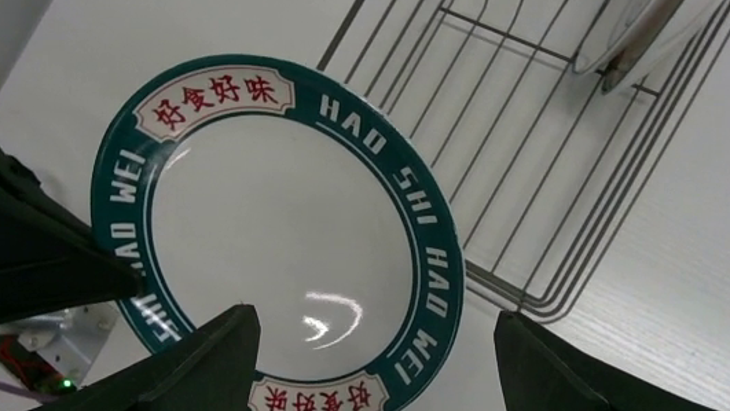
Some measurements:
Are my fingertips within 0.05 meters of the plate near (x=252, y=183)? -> no
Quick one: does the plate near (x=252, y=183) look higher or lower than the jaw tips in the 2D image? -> higher
